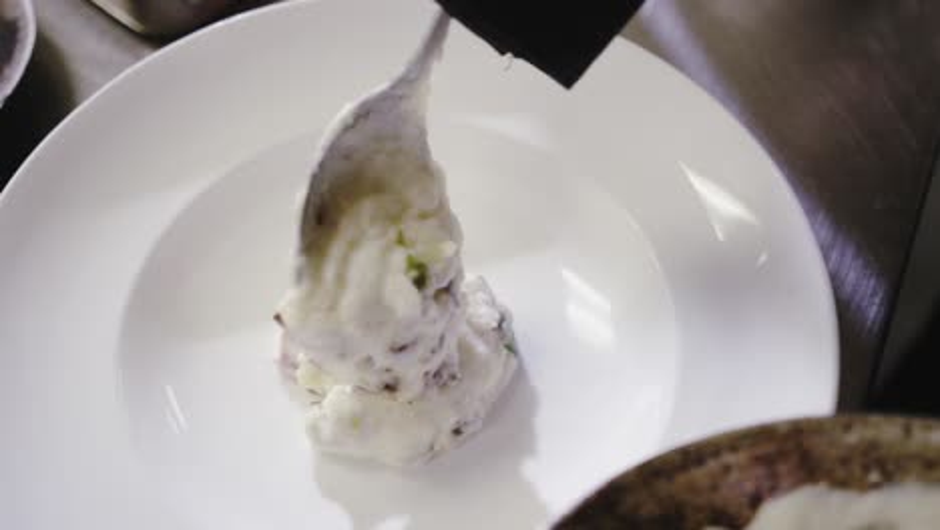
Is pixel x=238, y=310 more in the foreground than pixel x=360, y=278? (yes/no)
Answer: no
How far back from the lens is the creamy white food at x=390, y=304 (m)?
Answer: Roughly 0.45 m from the viewpoint.
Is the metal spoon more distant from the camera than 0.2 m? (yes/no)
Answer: yes
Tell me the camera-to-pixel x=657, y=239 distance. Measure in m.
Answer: Looks like 0.51 m.
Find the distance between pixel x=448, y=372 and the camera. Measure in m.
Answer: About 0.49 m.
